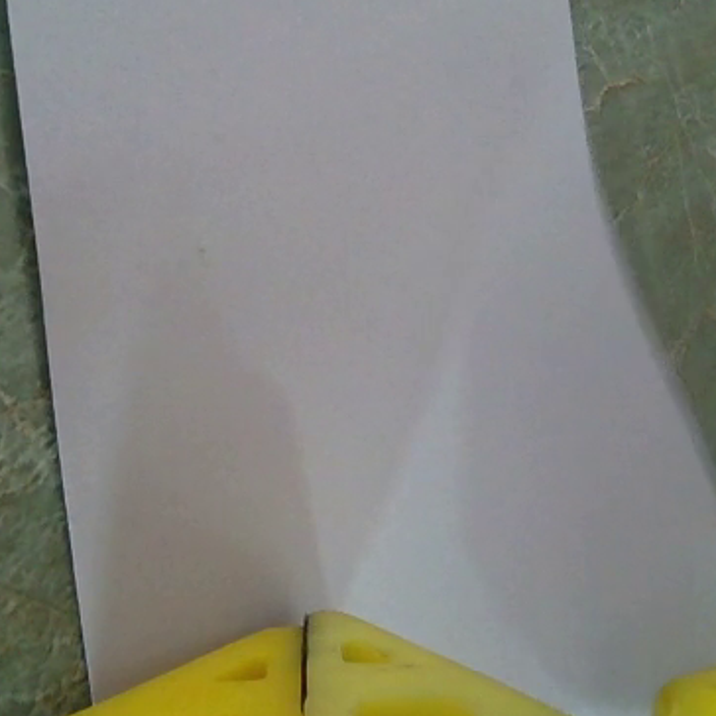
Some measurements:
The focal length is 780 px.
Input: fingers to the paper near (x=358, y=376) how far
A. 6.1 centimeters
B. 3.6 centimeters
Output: B.
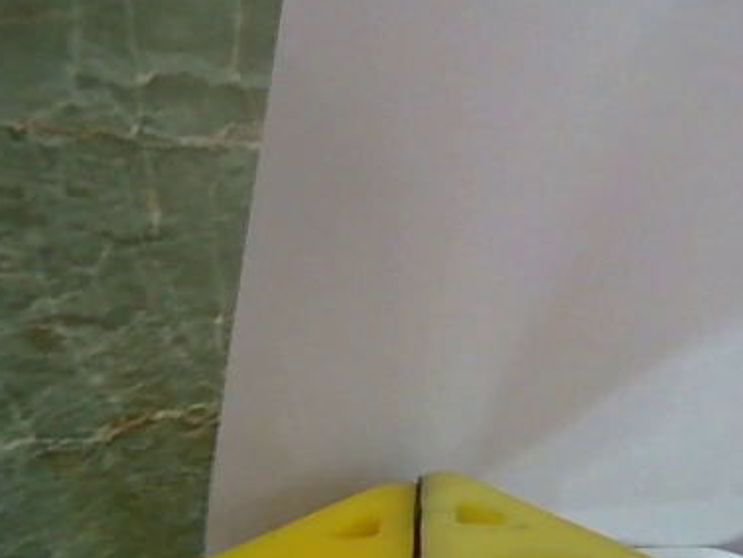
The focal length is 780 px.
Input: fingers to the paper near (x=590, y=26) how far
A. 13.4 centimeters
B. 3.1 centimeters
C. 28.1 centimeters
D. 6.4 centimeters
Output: D.
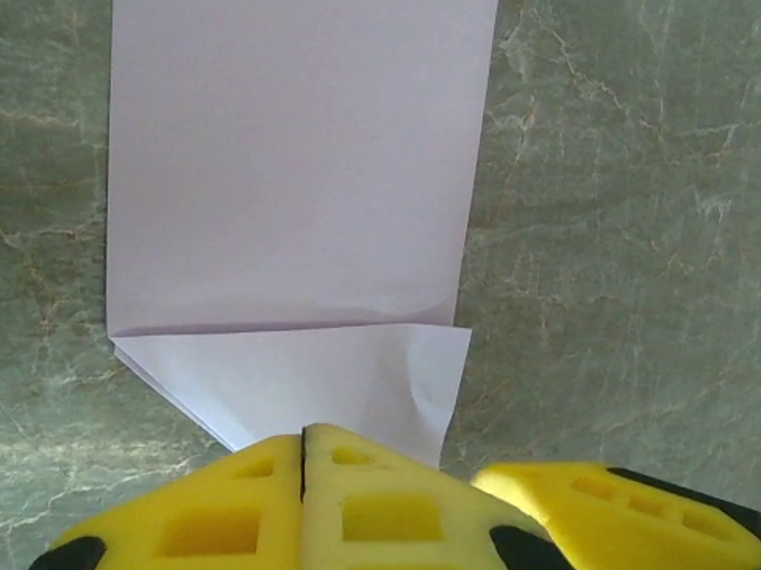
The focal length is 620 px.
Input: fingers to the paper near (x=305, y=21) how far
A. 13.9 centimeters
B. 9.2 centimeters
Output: B.
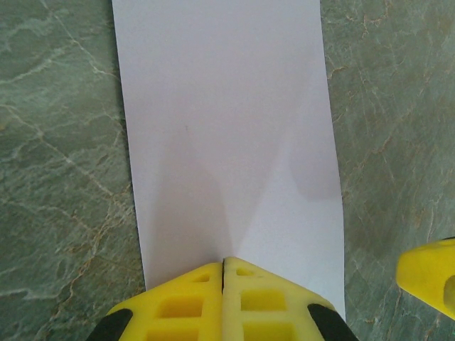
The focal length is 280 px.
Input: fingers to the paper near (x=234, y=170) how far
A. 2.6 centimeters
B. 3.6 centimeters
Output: B.
